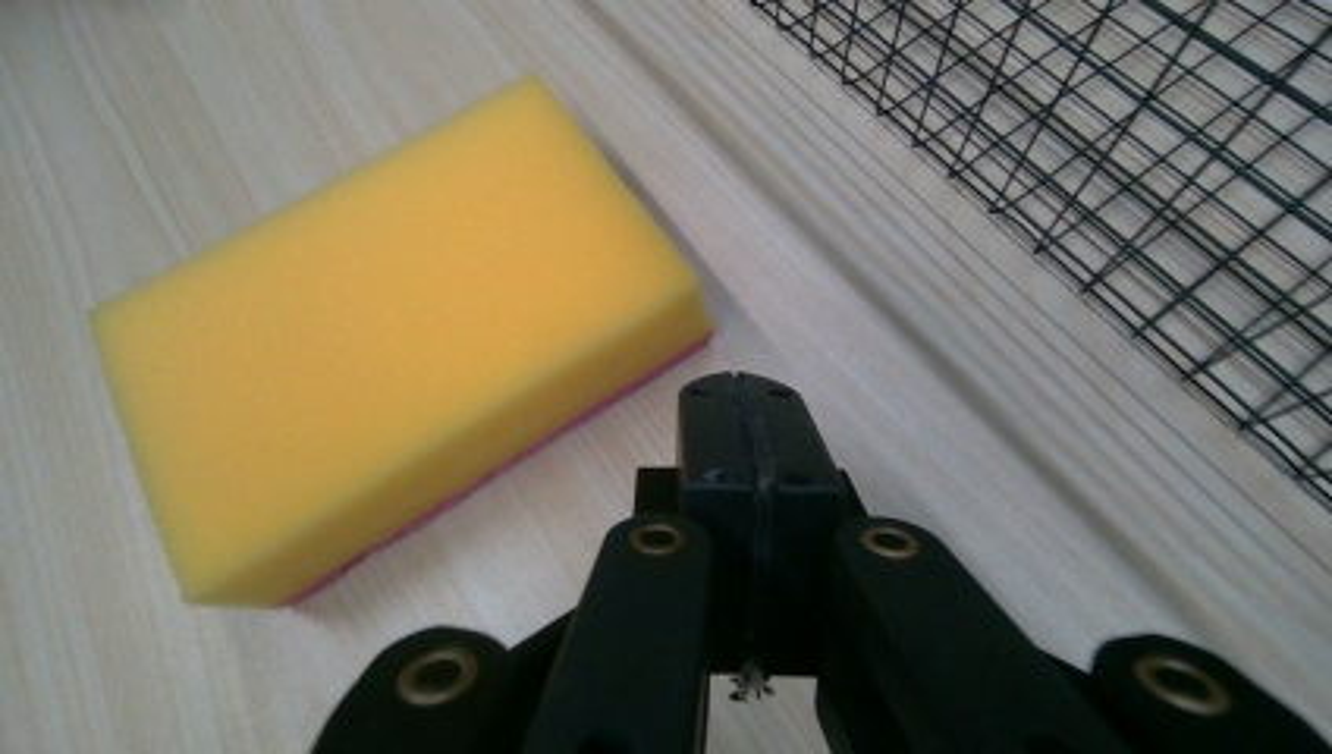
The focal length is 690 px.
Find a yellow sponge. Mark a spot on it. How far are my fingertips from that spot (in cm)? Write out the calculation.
Where the fingertips would meet: at (718, 416), depth ≈ 11.2 cm
Yellow sponge: at (369, 350), depth ≈ 13.2 cm
Ahead = object depth − fingertip depth = 13.2 − 11.2 = 2.0 cm
Right of the fingertips ≈ -6.6 cm
Down from the fingertips ≈ -1.2 cm
Straight-line distance = √(ahead² + right² + down²) = √(2.0² + (-6.6)² + (-1.2)²) = 7.0 cm
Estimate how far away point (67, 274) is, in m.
0.186
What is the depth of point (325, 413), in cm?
12.8
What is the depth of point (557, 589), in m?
0.140
